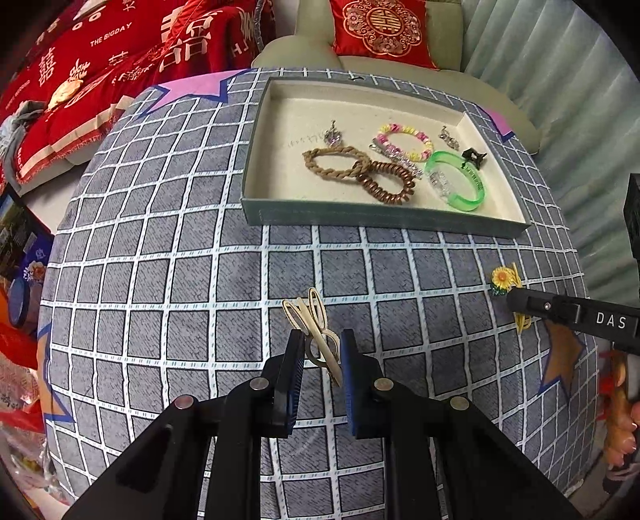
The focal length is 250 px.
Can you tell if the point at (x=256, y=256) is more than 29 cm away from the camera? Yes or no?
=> no
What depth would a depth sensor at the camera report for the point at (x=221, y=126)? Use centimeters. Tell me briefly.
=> Close to 23.3 cm.
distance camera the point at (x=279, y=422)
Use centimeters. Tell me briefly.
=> About 6.2 cm.
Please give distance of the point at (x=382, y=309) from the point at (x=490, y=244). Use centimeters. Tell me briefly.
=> 15.0 cm
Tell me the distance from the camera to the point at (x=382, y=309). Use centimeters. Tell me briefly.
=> Roughly 17.7 cm.
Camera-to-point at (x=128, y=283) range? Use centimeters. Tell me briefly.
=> 15.9 cm from the camera.
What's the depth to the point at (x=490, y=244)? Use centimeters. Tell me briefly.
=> 21.7 cm, roughly.
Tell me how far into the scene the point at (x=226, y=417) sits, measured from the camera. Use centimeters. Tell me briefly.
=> Roughly 5.7 cm from the viewpoint.
